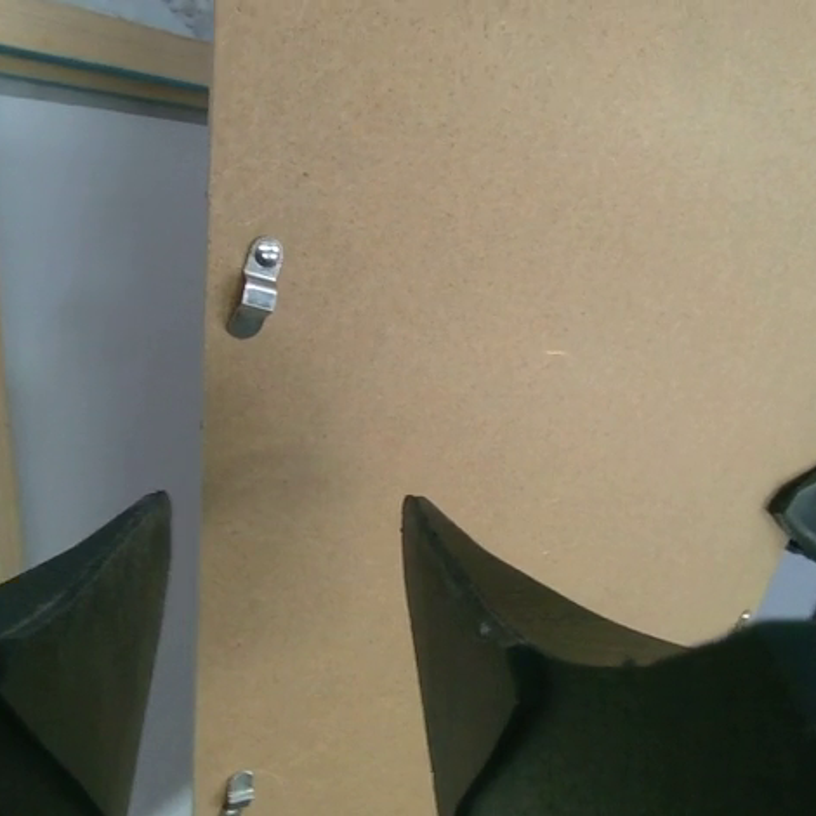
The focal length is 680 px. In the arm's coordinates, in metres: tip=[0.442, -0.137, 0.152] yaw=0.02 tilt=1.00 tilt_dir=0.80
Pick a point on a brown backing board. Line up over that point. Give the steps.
Brown backing board: at (566, 320)
Spot straight below the gripper: (226, 491)
Gap right in the image ≈ 0.099 m
Gap up in the image ≈ 0.036 m
Image right, in the arm's axes = (cos(yaw), sin(yaw)) = (cos(0.02), sin(0.02)) = (1.000, 0.020)
Image up, in the arm's axes = (-sin(yaw), cos(yaw)) = (-0.020, 1.000)
Move = gap right × image right + gap up × image up = 0.099 × (1.000, 0.020) + 0.036 × (-0.020, 1.000) = (0.098, 0.038) m
New position = tip + move = (0.442, -0.137) + (0.098, 0.038) = (0.540, -0.099) m
Distance to move = √(0.098² + 0.038²) = 0.105 m
Lined up to begin with (within 0.02 m)? 0.105 ≥ 0.02, so no
